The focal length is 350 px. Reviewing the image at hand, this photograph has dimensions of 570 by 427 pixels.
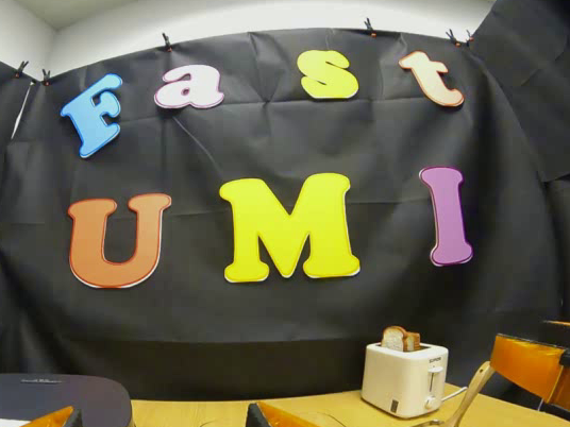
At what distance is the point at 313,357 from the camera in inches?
29.05

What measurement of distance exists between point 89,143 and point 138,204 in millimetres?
316

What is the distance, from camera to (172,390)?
67.4 centimetres

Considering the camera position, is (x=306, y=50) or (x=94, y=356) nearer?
(x=94, y=356)

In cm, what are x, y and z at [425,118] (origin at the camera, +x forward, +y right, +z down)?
(87.4, 41.9, -31.1)

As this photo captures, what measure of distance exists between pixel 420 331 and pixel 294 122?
67.1cm

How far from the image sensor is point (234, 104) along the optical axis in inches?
35.93

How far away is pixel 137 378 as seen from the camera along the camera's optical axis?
2.186 ft

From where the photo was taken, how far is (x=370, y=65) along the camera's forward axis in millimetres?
945

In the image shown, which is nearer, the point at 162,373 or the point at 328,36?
the point at 162,373

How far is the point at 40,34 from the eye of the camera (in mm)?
1403

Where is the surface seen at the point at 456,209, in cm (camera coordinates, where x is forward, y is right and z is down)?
(80.7, 45.7, -3.1)

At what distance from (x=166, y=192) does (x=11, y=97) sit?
79.0cm

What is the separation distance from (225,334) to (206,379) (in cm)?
14.0

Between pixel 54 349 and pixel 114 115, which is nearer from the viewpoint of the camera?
pixel 54 349

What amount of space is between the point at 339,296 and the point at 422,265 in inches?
9.10

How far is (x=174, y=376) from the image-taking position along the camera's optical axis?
68.1 centimetres

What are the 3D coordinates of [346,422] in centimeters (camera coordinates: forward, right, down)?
(53.7, 15.6, 43.6)

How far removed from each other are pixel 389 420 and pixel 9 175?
1.29 meters

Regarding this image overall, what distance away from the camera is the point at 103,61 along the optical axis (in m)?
1.03

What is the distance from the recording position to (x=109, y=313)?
0.70 m
